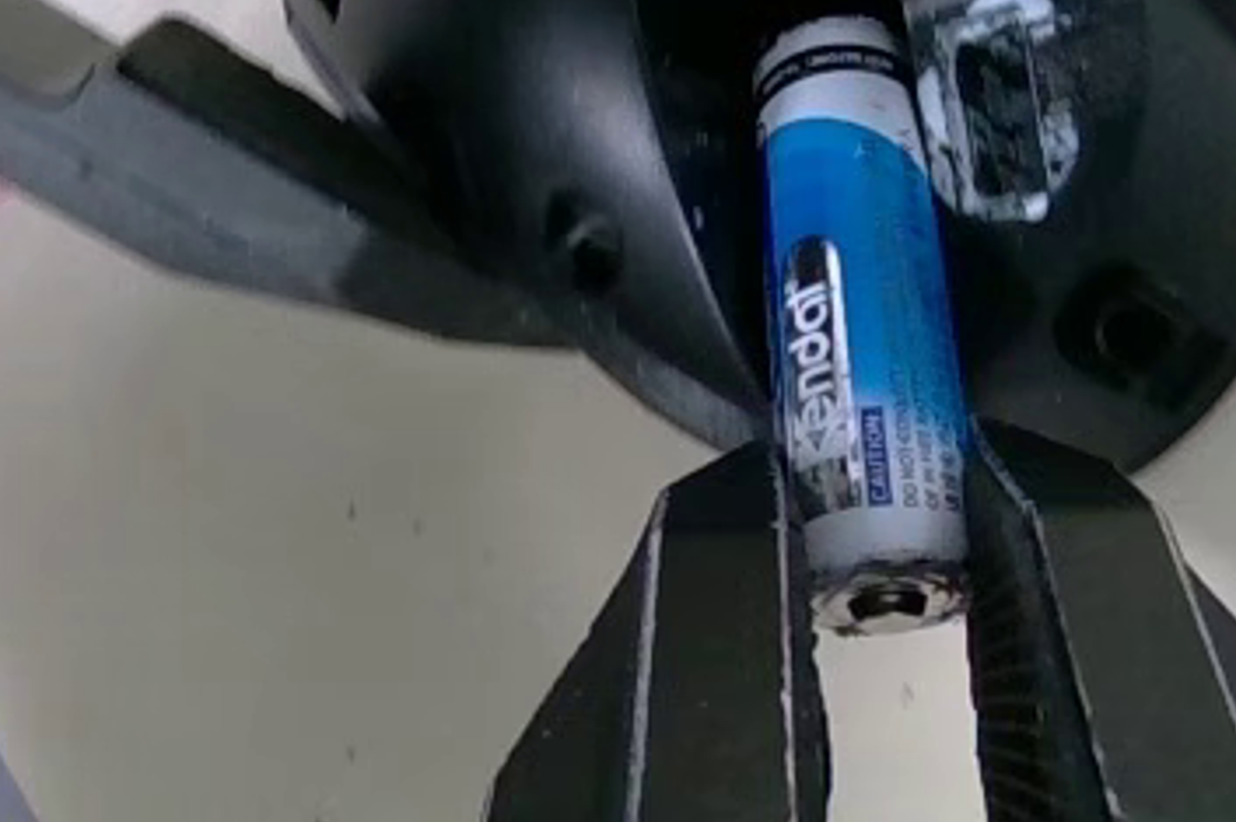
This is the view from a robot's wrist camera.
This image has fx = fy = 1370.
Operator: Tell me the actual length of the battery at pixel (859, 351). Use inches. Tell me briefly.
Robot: around 1.9 inches
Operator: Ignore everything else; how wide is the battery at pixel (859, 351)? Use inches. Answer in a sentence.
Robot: I'd put it at 0.5 inches.
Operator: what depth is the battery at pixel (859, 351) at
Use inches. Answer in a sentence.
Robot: That's 3.8 inches.
